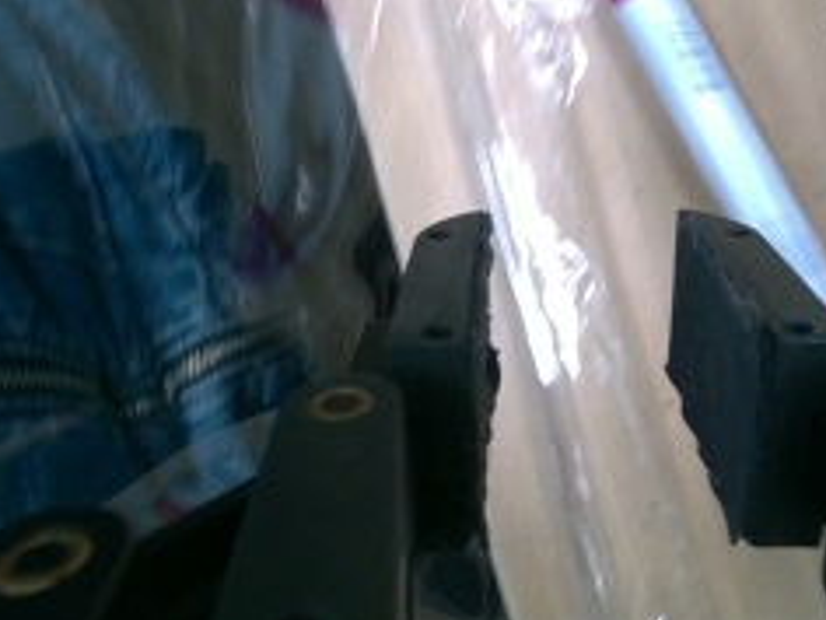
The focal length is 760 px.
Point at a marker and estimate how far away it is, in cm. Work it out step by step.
Location: (656, 12)
Edges: (712, 184), (767, 153)
Apparent span = √((767 - 712)² + (184 - 153)²) = 63 px
True span ≈ 1.4 cm
Depth = focal length × true span / apparent span = 760 × 1.4 / 63 = 16.9 cm
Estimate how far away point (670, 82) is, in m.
0.17
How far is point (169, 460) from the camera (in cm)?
23.3
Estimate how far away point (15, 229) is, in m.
0.22
